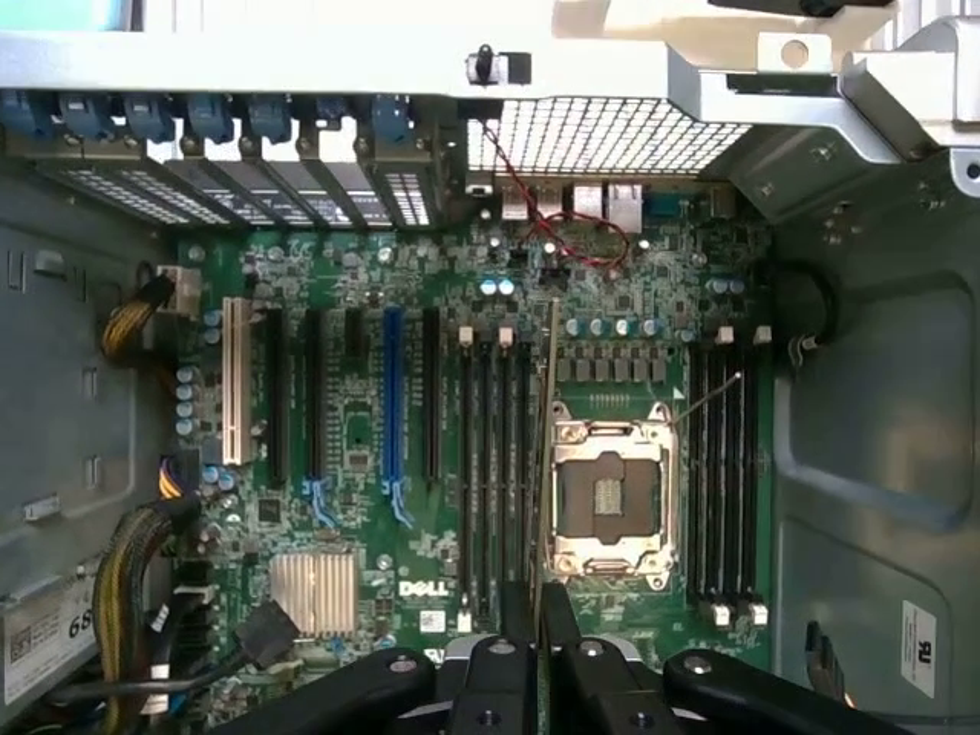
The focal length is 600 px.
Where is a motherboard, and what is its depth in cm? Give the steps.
Position in the image: (365, 374)
Edges: (200, 478), (769, 431)
Apparent size = √((769 − 200)² + (478 − 431)²) = 571 px
True size ≈ 30.9 cm
Depth = focal length × true size ÷ apparent size = 600 × 30.9 ÷ 571 = 32.5 cm
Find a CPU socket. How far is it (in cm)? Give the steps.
Position in the image: (614, 467)
Edges: (613, 572), (615, 421)
Apparent size = √((615 − 613)² + (572 − 421)²) = 151 px
True size ≈ 8.2 cm
Depth = focal length × true size ÷ apparent size = 600 × 8.2 ÷ 151 = 32.6 cm
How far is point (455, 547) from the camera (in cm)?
32.8
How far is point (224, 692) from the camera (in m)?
0.320
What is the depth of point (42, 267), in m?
0.230
